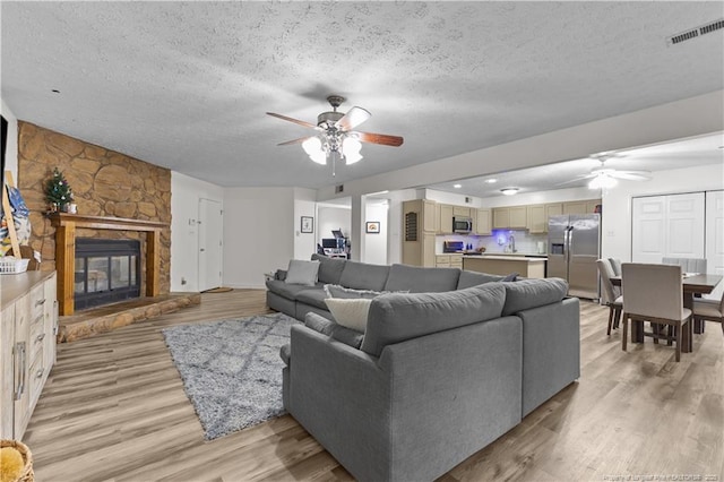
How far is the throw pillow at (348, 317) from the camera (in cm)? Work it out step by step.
Edge pixels: (324, 302), (371, 302)
Physical size ≈ 25.5 cm
Size in the image = 371 − 324 = 47 px
Focal length ≈ 330 px
Distance from the camera = focal length × physical size / size in the image = 330 × 25.5 / 47 = 179.0 cm
